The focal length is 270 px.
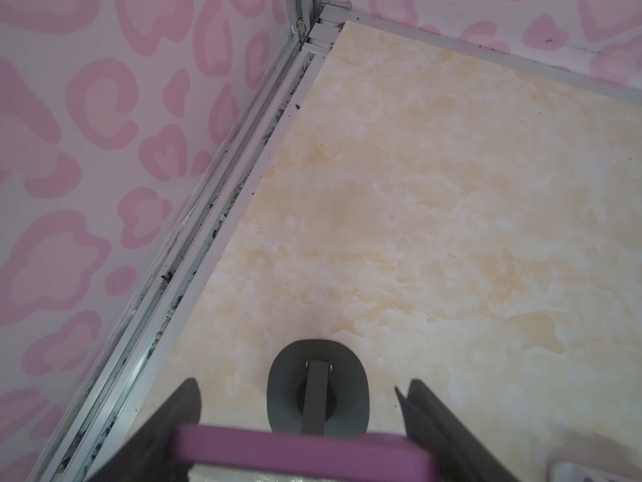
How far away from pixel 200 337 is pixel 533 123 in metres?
0.360

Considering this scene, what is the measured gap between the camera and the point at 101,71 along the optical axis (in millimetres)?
178

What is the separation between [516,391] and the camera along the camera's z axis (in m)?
0.216

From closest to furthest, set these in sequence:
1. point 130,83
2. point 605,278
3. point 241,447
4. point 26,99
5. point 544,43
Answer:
point 241,447 < point 26,99 < point 130,83 < point 605,278 < point 544,43

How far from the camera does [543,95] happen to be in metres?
0.277

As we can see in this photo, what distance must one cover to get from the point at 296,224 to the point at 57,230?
189mm

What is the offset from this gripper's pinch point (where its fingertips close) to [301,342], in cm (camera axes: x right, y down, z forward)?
(-0.9, 2.9, 13.2)

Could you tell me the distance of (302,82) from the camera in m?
0.314

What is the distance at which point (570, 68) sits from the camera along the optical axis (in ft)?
0.956

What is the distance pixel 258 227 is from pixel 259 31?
0.221 meters

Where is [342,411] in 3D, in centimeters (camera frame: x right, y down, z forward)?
(1.5, 12.5, 21.3)

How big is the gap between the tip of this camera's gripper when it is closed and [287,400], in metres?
0.140

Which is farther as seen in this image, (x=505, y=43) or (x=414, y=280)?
(x=505, y=43)

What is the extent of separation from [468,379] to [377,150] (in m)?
0.201

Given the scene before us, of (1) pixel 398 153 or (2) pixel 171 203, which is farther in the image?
(2) pixel 171 203

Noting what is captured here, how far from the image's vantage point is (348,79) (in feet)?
0.957

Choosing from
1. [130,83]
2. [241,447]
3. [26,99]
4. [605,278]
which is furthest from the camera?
[605,278]

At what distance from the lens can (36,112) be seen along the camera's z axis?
0.154 metres

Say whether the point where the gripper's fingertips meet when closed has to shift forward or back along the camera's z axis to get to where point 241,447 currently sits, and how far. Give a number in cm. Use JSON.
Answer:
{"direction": "back", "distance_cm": 3.1}

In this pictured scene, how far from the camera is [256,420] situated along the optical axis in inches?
8.53

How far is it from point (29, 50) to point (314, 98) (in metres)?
0.220

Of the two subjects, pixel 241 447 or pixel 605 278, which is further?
pixel 605 278

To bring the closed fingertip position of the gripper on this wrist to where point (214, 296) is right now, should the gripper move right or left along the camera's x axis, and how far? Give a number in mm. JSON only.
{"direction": "left", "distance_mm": 91}

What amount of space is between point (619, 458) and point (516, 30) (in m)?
0.350

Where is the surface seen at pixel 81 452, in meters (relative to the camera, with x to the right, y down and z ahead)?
(-0.224, 0.185, 0.234)

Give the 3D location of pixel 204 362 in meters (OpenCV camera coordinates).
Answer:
(-0.103, 0.100, 0.228)

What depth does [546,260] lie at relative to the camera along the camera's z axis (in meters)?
0.239
